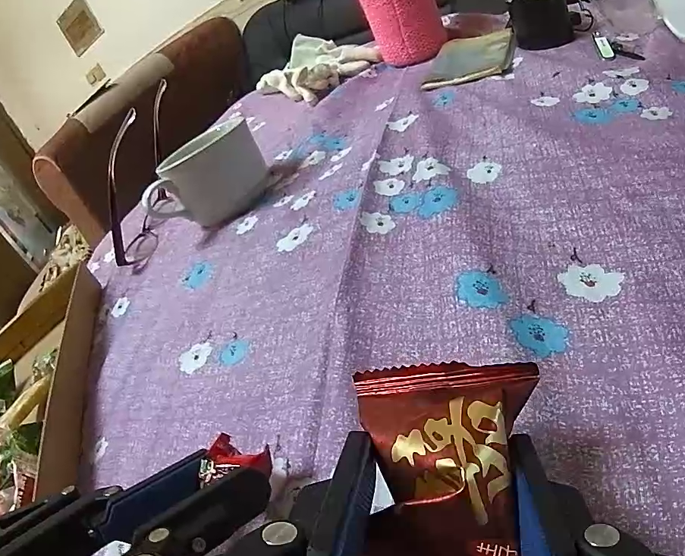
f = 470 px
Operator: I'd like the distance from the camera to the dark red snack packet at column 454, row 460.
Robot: 9.8 cm.
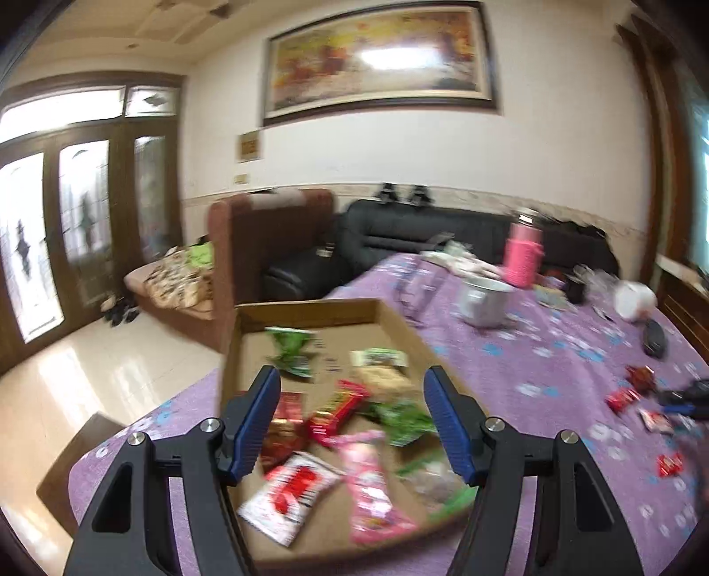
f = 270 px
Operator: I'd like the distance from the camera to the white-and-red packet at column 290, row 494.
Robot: 14.5 cm.
